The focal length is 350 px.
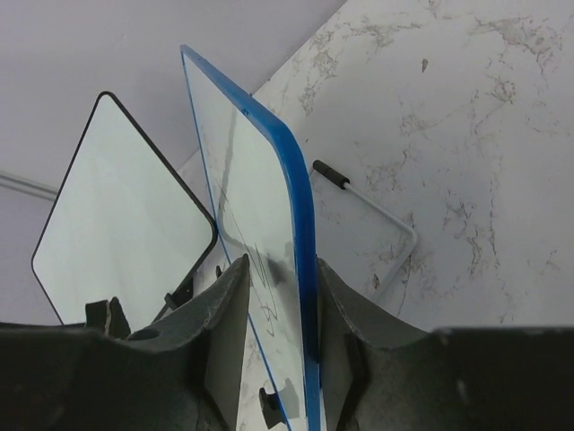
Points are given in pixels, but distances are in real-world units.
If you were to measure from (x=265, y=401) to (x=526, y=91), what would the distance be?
0.847 ft

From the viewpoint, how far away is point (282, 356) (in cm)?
18.7

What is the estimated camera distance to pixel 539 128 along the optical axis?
0.622 feet

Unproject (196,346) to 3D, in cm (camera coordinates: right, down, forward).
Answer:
(-1.5, 2.2, 6.0)

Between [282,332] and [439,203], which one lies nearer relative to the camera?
[282,332]

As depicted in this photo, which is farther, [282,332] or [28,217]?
[28,217]

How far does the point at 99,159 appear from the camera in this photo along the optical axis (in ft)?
1.746

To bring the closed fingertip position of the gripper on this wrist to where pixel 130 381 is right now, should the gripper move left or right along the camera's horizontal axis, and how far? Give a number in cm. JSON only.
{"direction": "left", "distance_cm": 1.6}

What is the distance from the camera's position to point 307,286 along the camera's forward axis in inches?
4.28

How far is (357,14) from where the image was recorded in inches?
15.13

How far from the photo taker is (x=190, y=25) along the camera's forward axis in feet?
1.521

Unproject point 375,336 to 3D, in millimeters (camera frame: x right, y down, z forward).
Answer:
(18, 24, 69)

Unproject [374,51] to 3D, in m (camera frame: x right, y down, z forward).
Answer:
(0.086, -0.159, 0.336)

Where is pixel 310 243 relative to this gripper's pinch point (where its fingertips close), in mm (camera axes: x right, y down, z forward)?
(9, -13, -48)

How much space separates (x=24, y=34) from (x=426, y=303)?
61.2 cm

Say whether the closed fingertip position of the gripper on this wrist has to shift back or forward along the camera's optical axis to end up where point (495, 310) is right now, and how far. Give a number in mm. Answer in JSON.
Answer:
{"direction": "forward", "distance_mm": 30}

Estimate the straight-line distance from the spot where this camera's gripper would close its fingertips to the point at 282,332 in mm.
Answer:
37

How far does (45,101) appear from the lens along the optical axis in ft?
1.999

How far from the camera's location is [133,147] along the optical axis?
19.33 inches

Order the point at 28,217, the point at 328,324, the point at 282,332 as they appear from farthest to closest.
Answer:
the point at 28,217 > the point at 282,332 > the point at 328,324

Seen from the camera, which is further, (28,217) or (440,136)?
(28,217)

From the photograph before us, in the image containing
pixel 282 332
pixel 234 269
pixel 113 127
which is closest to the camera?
pixel 234 269

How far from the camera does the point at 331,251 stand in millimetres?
293

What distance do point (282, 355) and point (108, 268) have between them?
0.465m

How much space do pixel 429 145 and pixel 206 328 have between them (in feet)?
0.725

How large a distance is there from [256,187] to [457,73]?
0.192 metres

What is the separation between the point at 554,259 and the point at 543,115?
3.20 inches
